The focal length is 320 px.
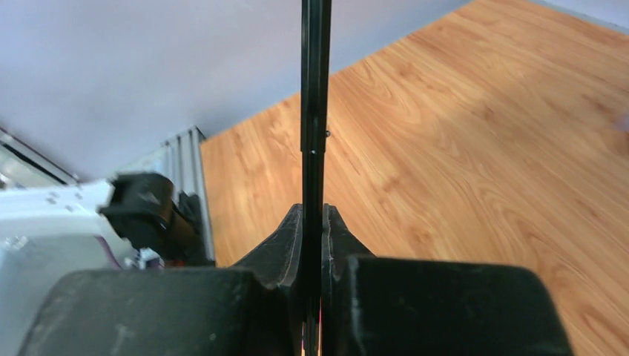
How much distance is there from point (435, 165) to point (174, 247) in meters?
0.389

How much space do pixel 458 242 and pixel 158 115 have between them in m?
0.618

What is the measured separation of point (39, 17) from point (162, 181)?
35.5 cm

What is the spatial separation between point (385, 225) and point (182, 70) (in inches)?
19.40

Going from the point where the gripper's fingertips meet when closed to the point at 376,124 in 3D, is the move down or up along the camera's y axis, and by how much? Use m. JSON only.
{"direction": "up", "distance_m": 0.106}

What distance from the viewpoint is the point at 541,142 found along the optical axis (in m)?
0.413

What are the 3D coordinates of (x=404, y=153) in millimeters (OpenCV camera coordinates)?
(141, -35, 480)

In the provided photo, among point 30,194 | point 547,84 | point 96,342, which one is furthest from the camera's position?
point 547,84

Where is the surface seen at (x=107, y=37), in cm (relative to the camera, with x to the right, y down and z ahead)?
(-35.5, -24.2, 54.9)

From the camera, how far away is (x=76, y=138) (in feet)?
2.135

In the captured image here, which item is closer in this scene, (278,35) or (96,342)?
(96,342)

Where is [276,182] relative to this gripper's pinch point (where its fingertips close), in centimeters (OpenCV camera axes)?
(-5.2, -0.7, 38.3)

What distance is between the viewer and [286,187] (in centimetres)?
51.8

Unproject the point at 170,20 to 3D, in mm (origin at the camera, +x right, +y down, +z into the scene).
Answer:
(-251, -277, 561)

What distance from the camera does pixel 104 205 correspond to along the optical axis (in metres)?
0.388

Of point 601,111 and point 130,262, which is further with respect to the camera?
point 130,262

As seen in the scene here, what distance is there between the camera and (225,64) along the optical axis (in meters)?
0.645

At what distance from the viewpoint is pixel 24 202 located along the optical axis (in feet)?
1.269

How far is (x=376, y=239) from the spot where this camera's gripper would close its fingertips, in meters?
0.283

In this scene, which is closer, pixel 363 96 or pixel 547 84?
pixel 547 84

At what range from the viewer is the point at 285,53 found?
2.179ft

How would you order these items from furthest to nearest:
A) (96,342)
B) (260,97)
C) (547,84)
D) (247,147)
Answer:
(260,97) → (247,147) → (547,84) → (96,342)

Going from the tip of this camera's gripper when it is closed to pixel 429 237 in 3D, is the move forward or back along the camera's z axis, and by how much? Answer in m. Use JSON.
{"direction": "forward", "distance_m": 0.238}

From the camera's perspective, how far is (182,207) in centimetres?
53.9

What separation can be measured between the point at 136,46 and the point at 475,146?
0.594 m

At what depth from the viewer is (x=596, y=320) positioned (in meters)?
0.288

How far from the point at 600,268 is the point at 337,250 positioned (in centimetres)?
35.9
